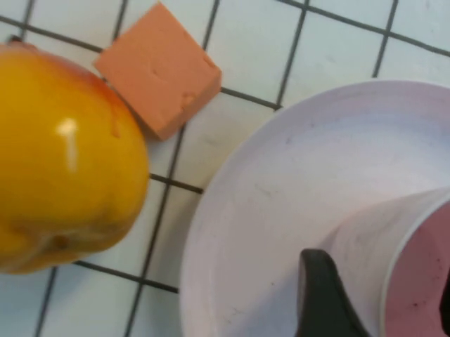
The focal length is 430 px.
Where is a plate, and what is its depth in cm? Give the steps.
Pixel: (355, 147)
Edge pixels: (182, 322), (429, 83)
Size in pixels = sqrt((429 - 182)**2 + (322 - 83)**2) = 344 px
Actual size ~ 14.9 cm
Depth = focal length * actual size / size in pixels = 430 * 14.9 / 344 = 18.6 cm
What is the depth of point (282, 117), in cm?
18.5
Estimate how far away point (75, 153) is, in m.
0.126
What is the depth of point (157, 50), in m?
0.165
